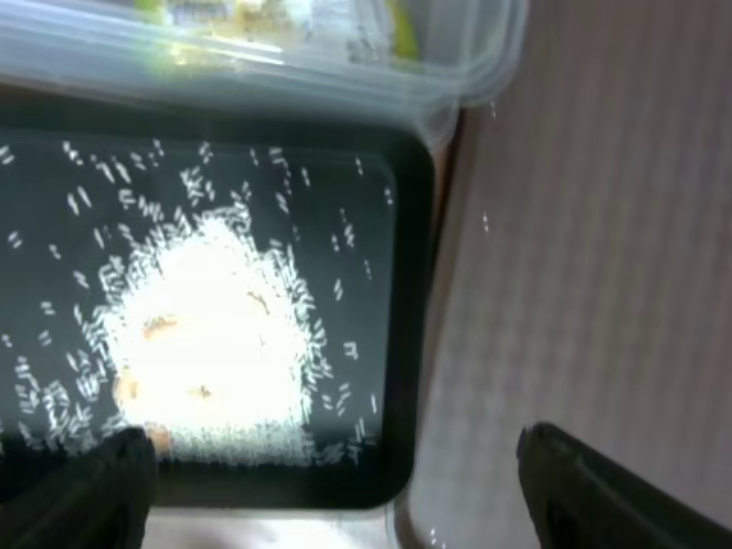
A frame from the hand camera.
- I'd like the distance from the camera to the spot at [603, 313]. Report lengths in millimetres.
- 289 mm
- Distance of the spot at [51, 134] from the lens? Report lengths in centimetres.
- 23.9 cm
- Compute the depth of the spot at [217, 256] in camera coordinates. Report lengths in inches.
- 10.0 in
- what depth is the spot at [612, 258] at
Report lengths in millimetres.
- 288 mm
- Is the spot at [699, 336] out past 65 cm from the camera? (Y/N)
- N
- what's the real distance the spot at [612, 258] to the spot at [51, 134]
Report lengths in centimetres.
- 30.8 cm
